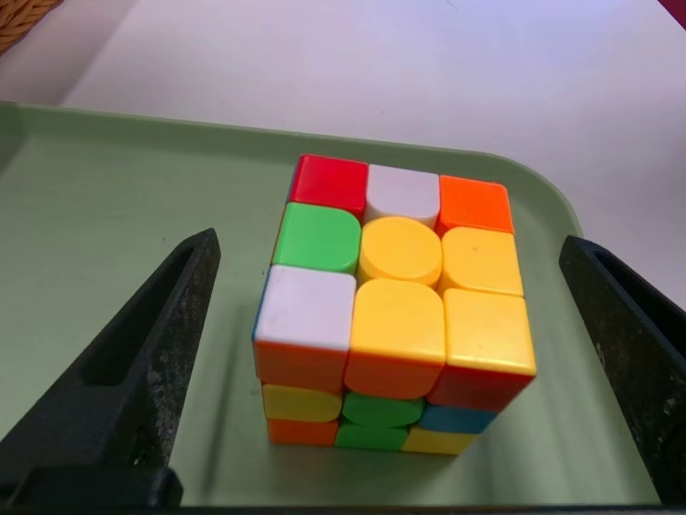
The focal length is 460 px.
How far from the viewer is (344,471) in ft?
0.409

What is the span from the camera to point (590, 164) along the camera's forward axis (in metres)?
0.225

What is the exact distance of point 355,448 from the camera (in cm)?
12.8

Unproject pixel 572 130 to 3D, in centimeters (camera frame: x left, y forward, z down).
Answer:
(-12.3, 24.3, -6.8)

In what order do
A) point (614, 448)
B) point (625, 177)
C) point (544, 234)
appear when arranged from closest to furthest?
1. point (614, 448)
2. point (544, 234)
3. point (625, 177)

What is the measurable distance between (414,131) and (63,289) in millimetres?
165

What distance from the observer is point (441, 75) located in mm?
265

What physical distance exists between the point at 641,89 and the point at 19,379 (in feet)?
1.121

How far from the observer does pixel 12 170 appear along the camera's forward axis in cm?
18.5

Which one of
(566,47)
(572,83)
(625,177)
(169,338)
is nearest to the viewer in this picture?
(169,338)

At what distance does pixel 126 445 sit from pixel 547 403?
0.122 metres

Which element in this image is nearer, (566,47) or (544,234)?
(544,234)

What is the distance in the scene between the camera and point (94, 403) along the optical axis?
0.070 meters

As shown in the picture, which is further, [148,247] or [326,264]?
[148,247]

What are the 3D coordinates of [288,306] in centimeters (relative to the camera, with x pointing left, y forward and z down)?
(1.1, 9.2, 1.0)

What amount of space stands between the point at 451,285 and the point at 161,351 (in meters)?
0.060

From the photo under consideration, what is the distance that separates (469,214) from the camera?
0.372ft

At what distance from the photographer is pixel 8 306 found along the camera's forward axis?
0.148 meters

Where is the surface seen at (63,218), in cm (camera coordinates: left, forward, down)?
(10.4, 17.3, -1.4)

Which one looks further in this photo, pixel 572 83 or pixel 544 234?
pixel 572 83

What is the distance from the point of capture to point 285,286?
95 mm

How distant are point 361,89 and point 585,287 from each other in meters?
0.176

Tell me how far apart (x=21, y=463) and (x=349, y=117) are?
7.90 inches
